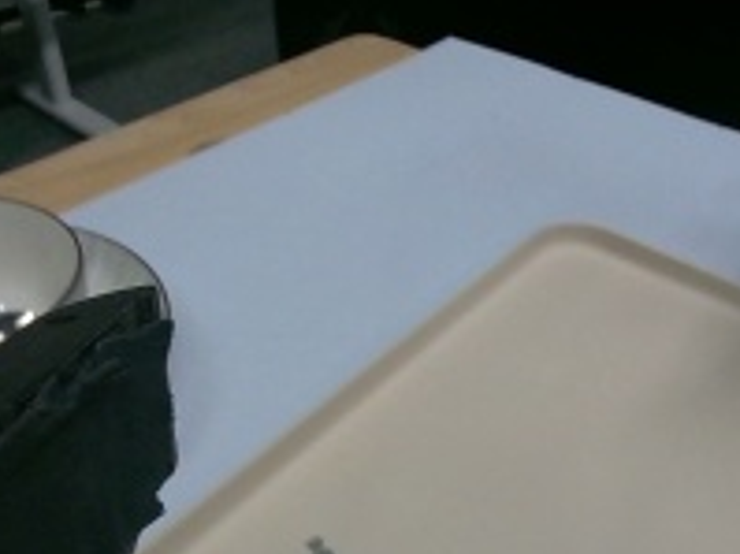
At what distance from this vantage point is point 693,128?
1.903ft

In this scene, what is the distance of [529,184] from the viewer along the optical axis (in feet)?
1.697

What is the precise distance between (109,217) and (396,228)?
0.162 m

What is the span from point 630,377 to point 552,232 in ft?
0.366

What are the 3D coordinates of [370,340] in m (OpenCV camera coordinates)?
(0.001, 0.031, 0.397)

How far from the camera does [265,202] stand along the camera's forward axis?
1.622 ft

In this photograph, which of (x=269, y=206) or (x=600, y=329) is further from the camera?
(x=269, y=206)

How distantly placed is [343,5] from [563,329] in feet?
4.539

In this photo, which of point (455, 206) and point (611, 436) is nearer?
point (611, 436)

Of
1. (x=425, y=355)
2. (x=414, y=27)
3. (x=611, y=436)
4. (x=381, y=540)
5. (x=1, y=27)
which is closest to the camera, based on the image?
(x=381, y=540)

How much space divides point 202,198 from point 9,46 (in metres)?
1.999

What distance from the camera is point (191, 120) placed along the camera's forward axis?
621mm

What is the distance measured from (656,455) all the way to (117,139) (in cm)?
43.6

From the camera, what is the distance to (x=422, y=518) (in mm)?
310

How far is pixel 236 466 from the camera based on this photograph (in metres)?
0.337

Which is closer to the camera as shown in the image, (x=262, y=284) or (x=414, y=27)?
(x=262, y=284)

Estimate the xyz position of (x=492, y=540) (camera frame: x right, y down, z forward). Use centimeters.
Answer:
(4.7, 10.1, 30.2)

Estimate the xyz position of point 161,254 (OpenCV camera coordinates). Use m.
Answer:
(-0.110, -0.012, 0.452)

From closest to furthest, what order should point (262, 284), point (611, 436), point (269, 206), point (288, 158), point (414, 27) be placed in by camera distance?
point (611, 436), point (262, 284), point (269, 206), point (288, 158), point (414, 27)

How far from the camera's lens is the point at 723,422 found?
34.7 cm

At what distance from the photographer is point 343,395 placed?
352 mm

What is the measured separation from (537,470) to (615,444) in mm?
39

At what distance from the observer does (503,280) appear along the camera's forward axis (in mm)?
428
